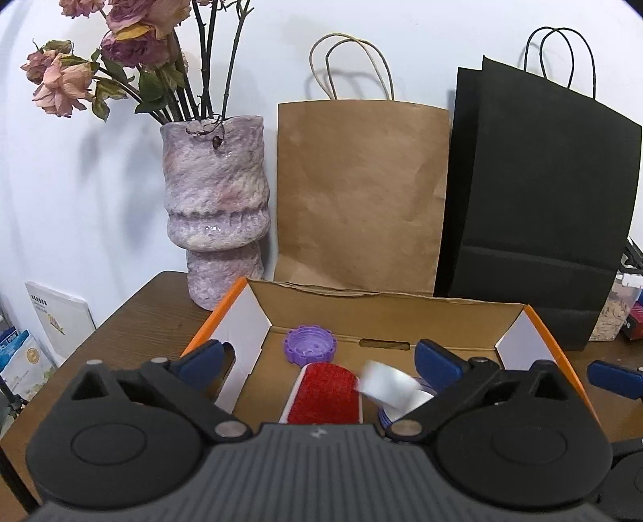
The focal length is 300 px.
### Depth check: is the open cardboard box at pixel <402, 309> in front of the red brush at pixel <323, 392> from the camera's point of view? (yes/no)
no

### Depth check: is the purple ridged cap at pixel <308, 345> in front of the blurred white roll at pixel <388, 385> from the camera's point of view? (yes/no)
no

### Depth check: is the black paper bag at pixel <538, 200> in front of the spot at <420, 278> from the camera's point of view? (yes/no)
yes

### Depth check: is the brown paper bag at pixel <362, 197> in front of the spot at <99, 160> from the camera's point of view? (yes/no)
yes

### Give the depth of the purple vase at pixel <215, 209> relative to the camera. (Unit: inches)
11.7 in

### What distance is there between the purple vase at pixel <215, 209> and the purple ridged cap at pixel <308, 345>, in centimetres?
17.1 cm

